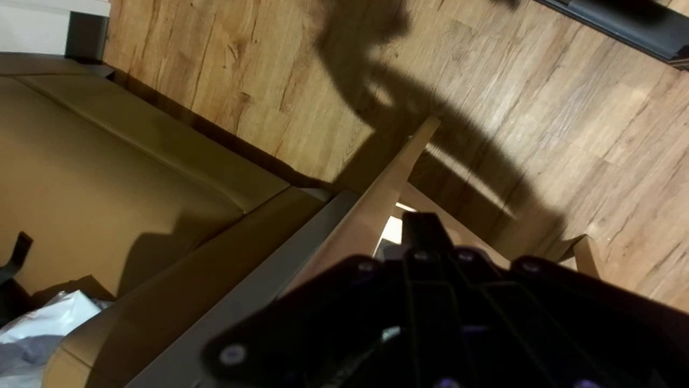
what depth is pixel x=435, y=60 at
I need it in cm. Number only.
89.6
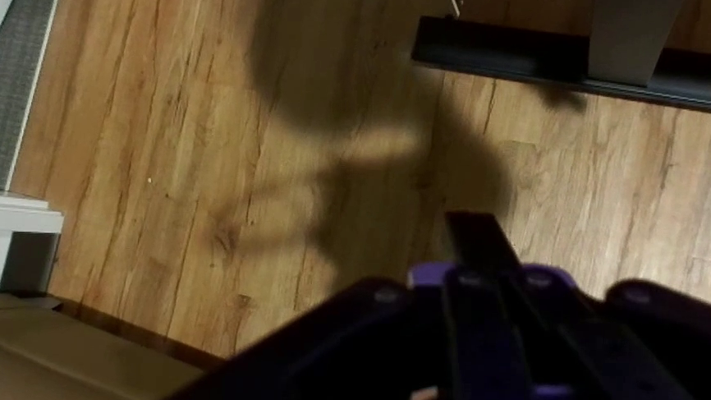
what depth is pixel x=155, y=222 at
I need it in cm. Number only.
119.5
